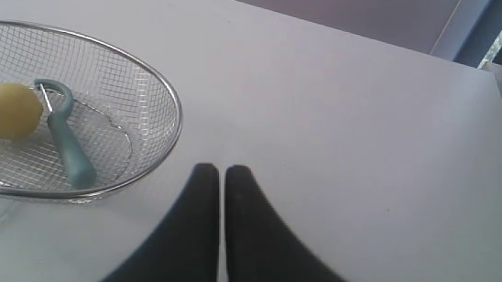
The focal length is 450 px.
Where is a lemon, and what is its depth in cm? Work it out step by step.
Position in the image: (6, 111)
Endpoints: (4, 83), (4, 139)
Apparent size = 139 - 83 = 56 px
True size ~ 5.4 cm
Distance from the camera = focal length * true size / apparent size = 450 * 5.4 / 56 = 43.4 cm
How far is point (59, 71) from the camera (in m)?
0.530
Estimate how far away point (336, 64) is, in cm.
66.6
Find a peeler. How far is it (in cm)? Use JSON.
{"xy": [81, 175], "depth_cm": 41.3}
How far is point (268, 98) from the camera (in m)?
0.583
